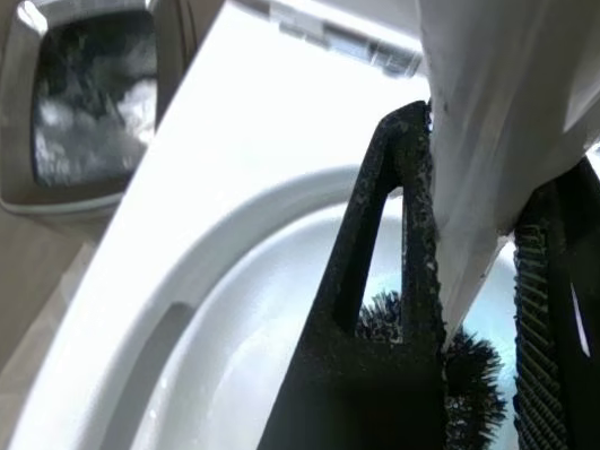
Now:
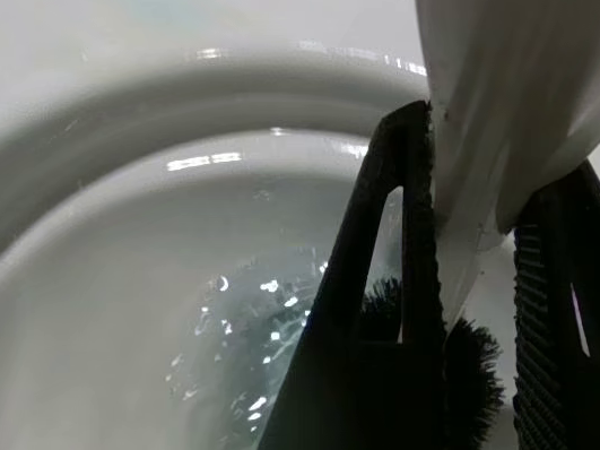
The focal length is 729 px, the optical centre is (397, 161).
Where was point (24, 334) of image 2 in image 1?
[277, 271]
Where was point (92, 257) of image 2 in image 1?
[322, 242]
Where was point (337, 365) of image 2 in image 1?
on the gripper
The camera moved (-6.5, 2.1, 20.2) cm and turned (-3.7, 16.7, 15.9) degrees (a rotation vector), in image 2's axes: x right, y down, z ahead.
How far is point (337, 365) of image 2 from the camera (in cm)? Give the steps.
Same point in image 1: it moves with the camera, so can't triangulate
Estimated depth ≈ 8.0 cm
